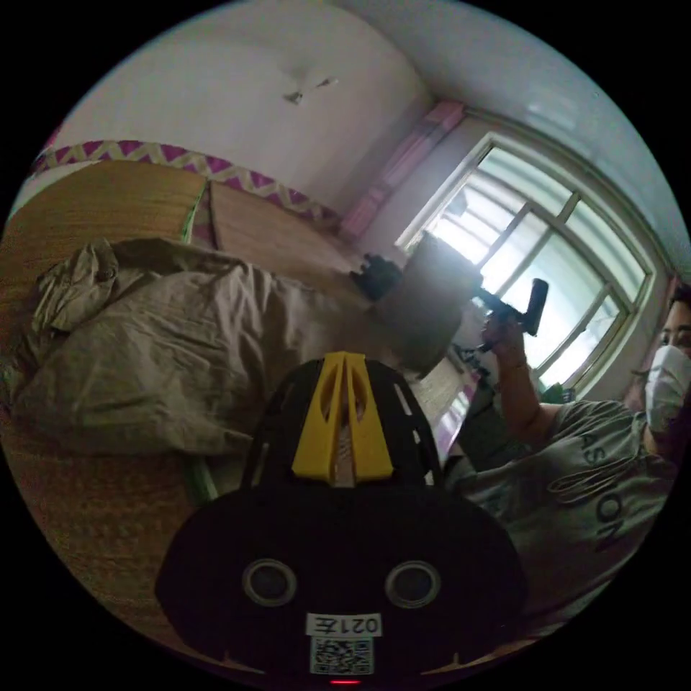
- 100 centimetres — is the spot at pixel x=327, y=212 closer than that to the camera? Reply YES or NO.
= NO
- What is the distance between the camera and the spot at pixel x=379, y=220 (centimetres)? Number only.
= 215.1
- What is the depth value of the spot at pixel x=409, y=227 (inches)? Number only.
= 78.5
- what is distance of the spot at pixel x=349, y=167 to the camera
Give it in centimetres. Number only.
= 183.8
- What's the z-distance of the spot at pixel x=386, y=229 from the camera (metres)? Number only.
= 2.126
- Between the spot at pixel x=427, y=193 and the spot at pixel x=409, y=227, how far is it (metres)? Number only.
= 0.482
